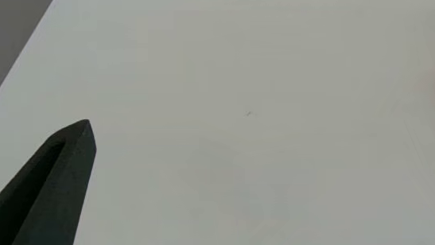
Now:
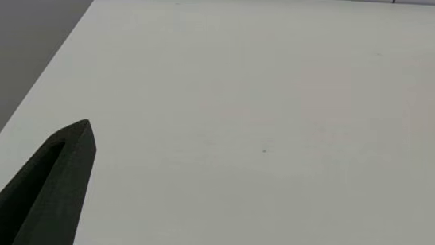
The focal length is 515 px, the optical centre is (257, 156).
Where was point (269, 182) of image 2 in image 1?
[255, 144]
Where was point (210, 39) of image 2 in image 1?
[193, 2]
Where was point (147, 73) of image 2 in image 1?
[132, 39]
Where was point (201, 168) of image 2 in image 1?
[188, 132]
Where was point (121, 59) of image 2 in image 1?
[105, 25]
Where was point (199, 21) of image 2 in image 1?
out of view
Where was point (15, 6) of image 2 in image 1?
out of view
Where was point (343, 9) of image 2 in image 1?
out of view
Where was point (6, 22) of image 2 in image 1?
out of view
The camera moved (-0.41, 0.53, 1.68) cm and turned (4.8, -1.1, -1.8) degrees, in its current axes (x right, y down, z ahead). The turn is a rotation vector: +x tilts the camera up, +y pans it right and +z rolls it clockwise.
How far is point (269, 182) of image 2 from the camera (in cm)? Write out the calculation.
Same point in image 1: (255, 144)
Lens distortion: small
Corrected for the turn = (255, 144) rotated by (-4.8, 1.1, 1.8) degrees = (265, 187)
Shift in y = 187 - 182 = 5 px, too small to triangulate
Depth ≈ 42.0 cm
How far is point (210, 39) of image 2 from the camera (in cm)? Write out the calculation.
Same point in image 1: (193, 2)
Lens distortion: small
Corrected for the turn = (193, 2) rotated by (-4.8, 1.1, 1.8) degrees = (208, 47)
Shift in y = 47 - 39 = 8 px, too small to triangulate
Depth ≈ 59.8 cm
